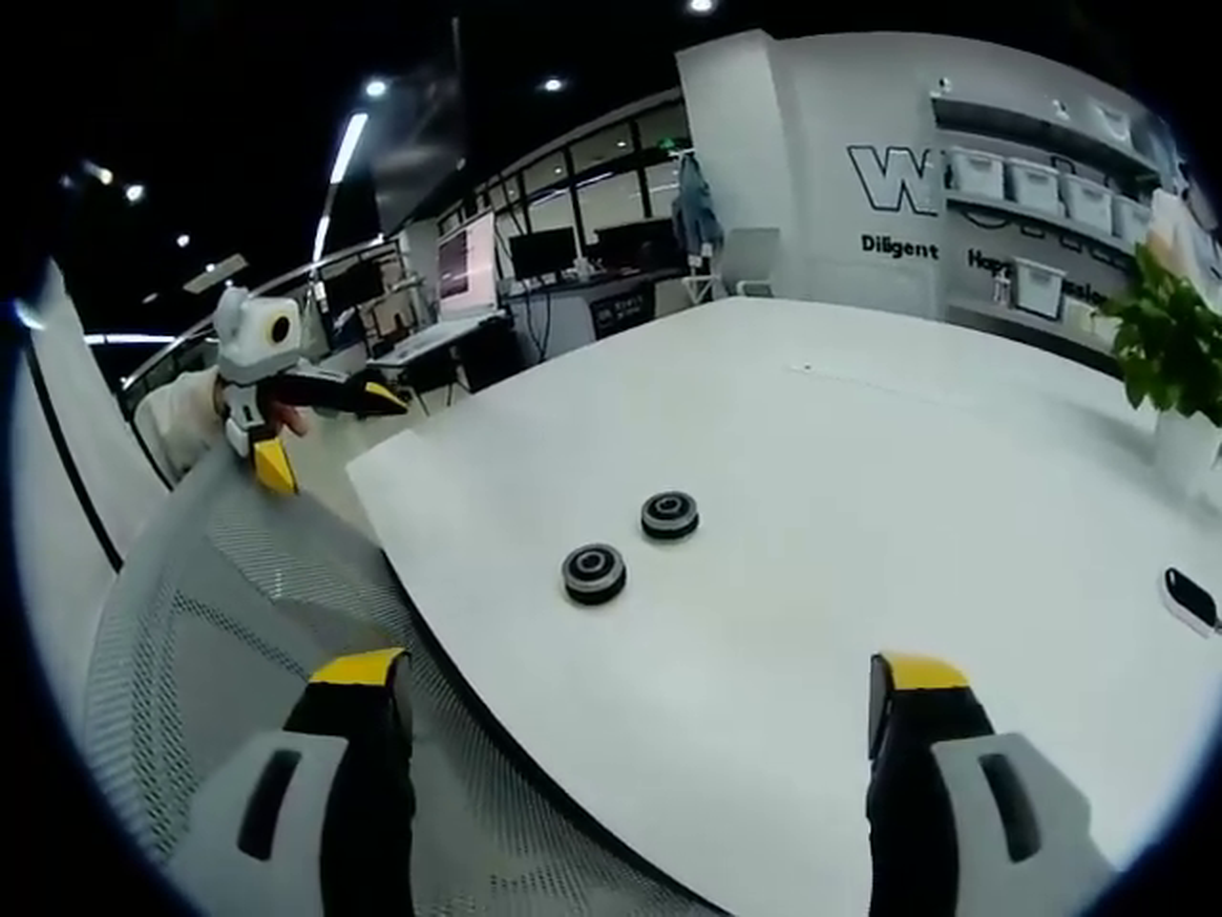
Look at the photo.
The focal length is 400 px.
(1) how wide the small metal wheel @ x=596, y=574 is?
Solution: 4 cm.
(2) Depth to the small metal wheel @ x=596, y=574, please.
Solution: 26 cm.
